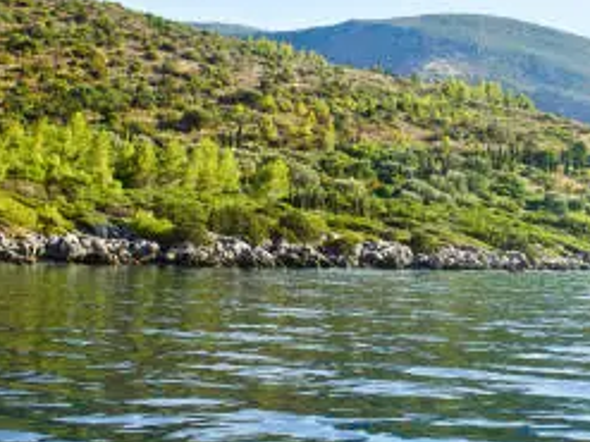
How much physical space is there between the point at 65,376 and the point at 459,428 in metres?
9.18

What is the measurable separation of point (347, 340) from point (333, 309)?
578 inches

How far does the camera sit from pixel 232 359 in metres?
30.2

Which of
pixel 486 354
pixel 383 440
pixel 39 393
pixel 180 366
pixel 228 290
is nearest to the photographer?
pixel 383 440

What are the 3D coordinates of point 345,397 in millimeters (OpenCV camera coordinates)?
(967, 3390, 23859)

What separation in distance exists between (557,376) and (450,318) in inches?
762

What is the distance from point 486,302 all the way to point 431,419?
4056 centimetres

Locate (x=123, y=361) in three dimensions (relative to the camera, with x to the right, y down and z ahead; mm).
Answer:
(-3964, 3249, 28771)

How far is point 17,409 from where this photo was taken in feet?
68.4

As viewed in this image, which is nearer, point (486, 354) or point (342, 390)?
point (342, 390)

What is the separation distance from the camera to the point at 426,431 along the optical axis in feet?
65.8

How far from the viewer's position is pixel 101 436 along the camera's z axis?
18.6 m

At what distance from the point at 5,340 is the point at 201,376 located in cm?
864

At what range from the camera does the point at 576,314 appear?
178 feet

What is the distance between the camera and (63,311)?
1739 inches

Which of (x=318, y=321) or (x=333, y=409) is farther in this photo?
(x=318, y=321)

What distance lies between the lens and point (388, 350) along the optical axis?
34.3 m

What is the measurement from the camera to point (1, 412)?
20513mm

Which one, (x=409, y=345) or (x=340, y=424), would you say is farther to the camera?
(x=409, y=345)

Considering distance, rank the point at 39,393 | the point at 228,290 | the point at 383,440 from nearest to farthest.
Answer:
the point at 383,440 < the point at 39,393 < the point at 228,290

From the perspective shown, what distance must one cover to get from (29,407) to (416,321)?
26476 mm

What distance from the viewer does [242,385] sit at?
2515cm

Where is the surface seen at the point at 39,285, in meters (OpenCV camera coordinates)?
(-12.43, 3.13, 60.62)
